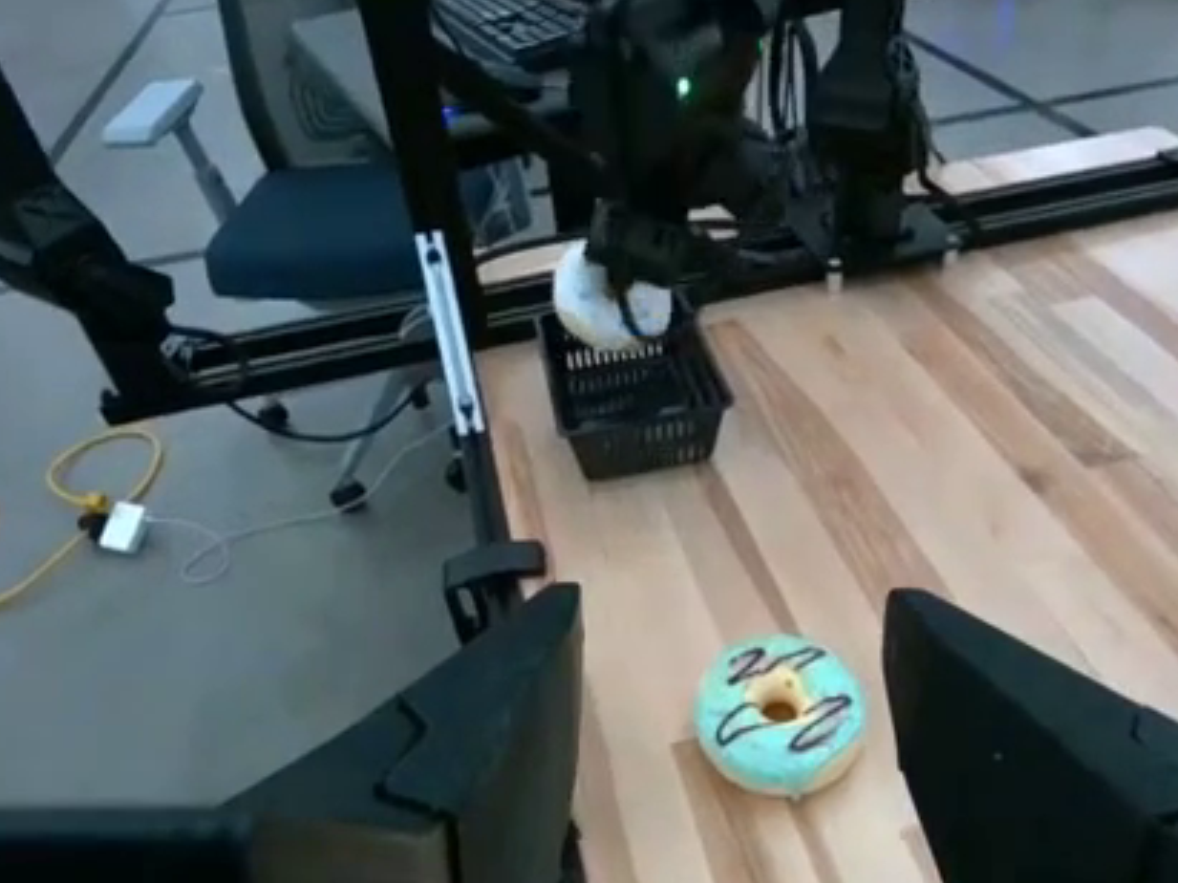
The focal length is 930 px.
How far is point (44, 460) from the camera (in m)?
2.277
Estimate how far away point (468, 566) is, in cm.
56.4
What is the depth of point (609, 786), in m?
0.448
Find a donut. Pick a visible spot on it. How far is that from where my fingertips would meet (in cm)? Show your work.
Where the fingertips would meet: pixel (740, 625), depth ≈ 10.9 cm
Donut: pixel (778, 715), depth ≈ 45.6 cm
Forward = object depth - fingertip depth = 45.6 - 10.9 = 34.7 cm
Right of the fingertips ≈ 5.2 cm
Down from the fingertips ≈ 10.3 cm
Total distance = sqrt(forward^2 + right^2 + down^2) = sqrt(34.7^2 + 5.2^2 + 10.3^2) = 36.6 cm
